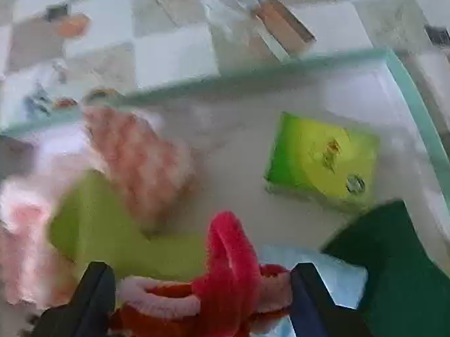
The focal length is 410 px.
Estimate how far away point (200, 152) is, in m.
0.266
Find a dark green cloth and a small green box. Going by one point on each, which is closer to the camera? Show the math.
Dark green cloth: at (402, 280), depth: about 19.0 cm
Small green box: at (321, 161), depth: about 22.8 cm
Depths: 19.0 < 22.8
Closer: dark green cloth
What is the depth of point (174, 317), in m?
0.106
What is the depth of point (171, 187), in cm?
23.0
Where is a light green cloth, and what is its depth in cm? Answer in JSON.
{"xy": [95, 220], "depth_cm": 18.5}
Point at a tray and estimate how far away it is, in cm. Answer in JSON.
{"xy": [233, 144], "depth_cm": 26.5}
